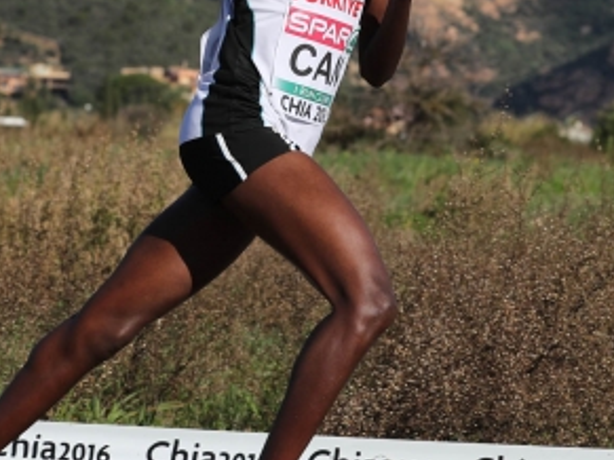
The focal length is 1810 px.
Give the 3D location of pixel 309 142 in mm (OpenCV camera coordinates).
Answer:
(6, -238, 4901)

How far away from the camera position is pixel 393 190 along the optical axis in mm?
15182

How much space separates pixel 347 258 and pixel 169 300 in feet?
1.88

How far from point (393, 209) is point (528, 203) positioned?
3.98m

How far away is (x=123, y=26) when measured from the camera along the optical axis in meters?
66.1

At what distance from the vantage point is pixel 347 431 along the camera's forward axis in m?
6.44

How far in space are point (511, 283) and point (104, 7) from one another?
62460 mm

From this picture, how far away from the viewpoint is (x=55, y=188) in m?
9.73

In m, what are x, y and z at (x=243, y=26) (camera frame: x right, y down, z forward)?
(-0.17, -0.54, 4.79)

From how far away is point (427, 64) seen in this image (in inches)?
1070

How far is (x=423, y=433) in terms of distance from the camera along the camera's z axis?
251 inches

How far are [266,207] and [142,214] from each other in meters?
5.04

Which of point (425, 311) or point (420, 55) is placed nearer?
point (425, 311)

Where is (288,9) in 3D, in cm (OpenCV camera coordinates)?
(-5, -58, 477)

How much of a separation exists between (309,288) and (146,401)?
180cm

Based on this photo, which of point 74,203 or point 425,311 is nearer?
point 425,311

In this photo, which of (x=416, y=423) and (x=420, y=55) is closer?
(x=416, y=423)

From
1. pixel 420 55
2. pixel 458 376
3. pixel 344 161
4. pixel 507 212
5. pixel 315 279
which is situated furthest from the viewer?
pixel 420 55

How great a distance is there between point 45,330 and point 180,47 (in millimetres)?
57780

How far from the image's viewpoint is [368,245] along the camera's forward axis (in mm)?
4698

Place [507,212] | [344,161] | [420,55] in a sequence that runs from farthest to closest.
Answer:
[420,55], [344,161], [507,212]

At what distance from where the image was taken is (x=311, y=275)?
15.7ft

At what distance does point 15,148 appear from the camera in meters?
13.4
